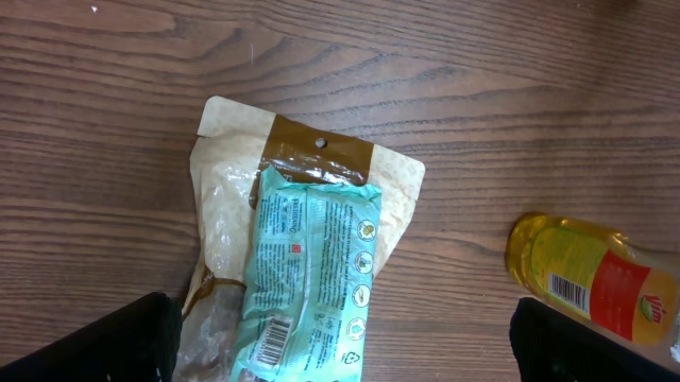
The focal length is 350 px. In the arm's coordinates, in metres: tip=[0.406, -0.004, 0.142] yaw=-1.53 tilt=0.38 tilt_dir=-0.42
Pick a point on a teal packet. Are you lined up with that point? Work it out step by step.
Teal packet: at (315, 228)
Spot straight below the gripper: (306, 227)
Error right in the picture ≈ 0.005 m
Error up in the picture ≈ -0.001 m
Picture right, in the arm's axes = (cos(yaw), sin(yaw)) = (cos(-1.53), sin(-1.53)) = (0.041, -0.999)
Picture up, in the arm's axes = (-sin(yaw), cos(yaw)) = (0.999, 0.041)
Move = error right × picture right + error up × picture up = 0.005 × (0.041, -0.999) + (-0.001) × (0.999, 0.041) = (-0.001, -0.005) m
Target = tip + move = (0.406, -0.004) + (-0.001, -0.005) = (0.405, -0.009) m
Distance to move = √((-0.001)² + (-0.005)²) = 0.005 m
Lined up (within 0.02 m)? 0.005 < 0.02, so yes
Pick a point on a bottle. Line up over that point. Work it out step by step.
Bottle: at (600, 279)
Spot straight below the gripper: (306, 227)
Error right in the picture ≈ 0.178 m
Error up in the picture ≈ -0.031 m
Picture right, in the arm's axes = (cos(yaw), sin(yaw)) = (cos(-1.53), sin(-1.53)) = (0.041, -0.999)
Picture up, in the arm's axes = (-sin(yaw), cos(yaw)) = (0.999, 0.041)
Move = error right × picture right + error up × picture up = 0.178 × (0.041, -0.999) + (-0.031) × (0.999, 0.041) = (-0.024, -0.179) m
Target = tip + move = (0.406, -0.004) + (-0.024, -0.179) = (0.382, -0.183) m
Distance to move = √((-0.024)² + (-0.179)²) = 0.181 m
Lined up already (within 0.02 m)? 0.181 ≥ 0.02, so no
